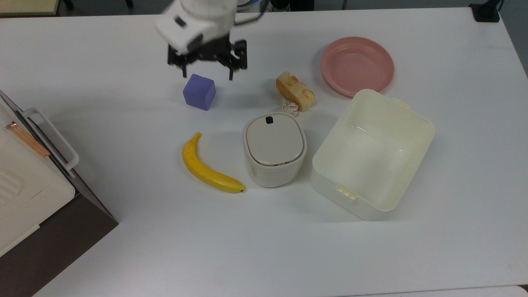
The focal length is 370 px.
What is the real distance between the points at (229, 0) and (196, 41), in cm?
7.9
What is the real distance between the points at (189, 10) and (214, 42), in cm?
7.6
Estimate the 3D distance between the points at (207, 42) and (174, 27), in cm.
7.3
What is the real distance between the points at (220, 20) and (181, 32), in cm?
6.1
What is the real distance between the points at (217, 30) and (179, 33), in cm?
6.3
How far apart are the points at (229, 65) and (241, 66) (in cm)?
2.5
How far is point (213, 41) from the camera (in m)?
0.61
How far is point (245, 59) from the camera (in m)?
0.69
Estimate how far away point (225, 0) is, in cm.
53.2
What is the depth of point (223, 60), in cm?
68.6
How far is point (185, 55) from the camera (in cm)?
69.3
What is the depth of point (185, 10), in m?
0.55
